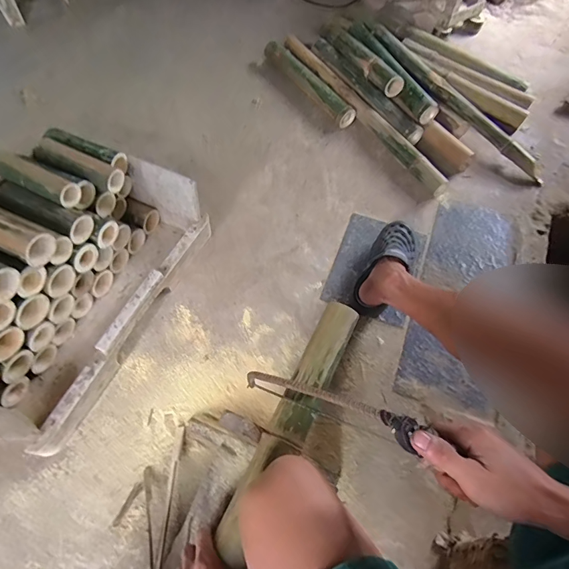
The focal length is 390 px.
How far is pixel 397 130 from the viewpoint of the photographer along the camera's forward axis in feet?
3.944

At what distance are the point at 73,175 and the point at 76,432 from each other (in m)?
0.522

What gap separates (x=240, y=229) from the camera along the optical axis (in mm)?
1052

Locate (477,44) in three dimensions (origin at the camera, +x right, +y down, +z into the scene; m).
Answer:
(0.759, -0.943, 1.519)

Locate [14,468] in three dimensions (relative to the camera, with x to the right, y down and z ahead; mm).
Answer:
(-510, 348, 730)

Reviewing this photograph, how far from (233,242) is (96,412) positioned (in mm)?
506

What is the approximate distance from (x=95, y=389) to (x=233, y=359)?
11.14 inches

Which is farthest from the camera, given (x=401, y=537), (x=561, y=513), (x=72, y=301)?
(x=72, y=301)

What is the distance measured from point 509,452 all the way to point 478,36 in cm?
176.1

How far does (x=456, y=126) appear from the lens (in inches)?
48.38

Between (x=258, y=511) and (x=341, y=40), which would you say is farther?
(x=341, y=40)

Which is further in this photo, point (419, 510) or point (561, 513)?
point (419, 510)

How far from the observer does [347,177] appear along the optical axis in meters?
1.159

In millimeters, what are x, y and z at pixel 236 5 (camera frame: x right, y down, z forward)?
(-204, -1187, 1646)

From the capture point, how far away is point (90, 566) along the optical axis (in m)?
0.668

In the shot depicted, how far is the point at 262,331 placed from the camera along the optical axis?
89.0cm

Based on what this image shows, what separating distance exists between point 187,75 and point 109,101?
0.277m

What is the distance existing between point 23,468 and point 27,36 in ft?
5.277

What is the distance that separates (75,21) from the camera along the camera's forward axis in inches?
61.96

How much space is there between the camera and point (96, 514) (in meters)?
0.701

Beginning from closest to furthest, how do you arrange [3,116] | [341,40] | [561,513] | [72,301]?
[561,513], [72,301], [3,116], [341,40]

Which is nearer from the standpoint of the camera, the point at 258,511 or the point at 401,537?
the point at 258,511

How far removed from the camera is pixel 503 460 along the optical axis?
350 millimetres
